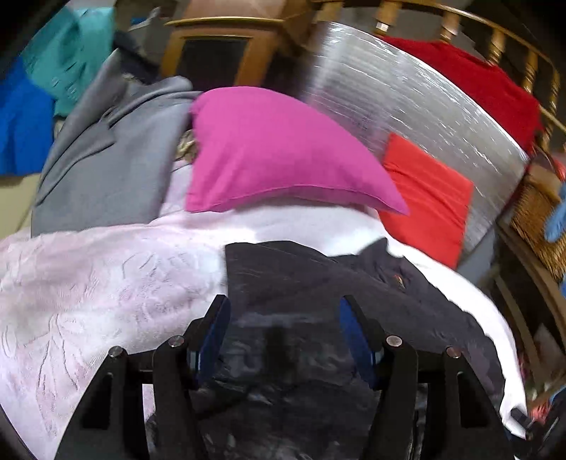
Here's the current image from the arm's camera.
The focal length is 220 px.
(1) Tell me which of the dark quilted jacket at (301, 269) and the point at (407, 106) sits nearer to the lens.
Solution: The dark quilted jacket.
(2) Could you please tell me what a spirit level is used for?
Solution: A spirit level is used to check whether a surface is perfectly horizontal or vertical.
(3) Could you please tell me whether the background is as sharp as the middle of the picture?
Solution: No, the background looks softer and blurrier than the middle of the picture.
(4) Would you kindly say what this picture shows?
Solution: It shows a robot or hand-held gripper's view of a dark garment lying on a pale bed, with pillows and other fabric items around it.
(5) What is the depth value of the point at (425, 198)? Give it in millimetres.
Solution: 578 millimetres.
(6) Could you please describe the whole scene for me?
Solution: A dark garment lies on a pale, patterned bed cover, with two black gripper fingers reaching in from the bottom of the view. Behind it are a bright pink pillow, an orange-red cushion and a shiny silver quilted surface. Grey, blue and teal fabrics are on the left, and red fabric and a gold-coloured railing are at the upper right.
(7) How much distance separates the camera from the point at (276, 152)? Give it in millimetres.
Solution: 264 millimetres.
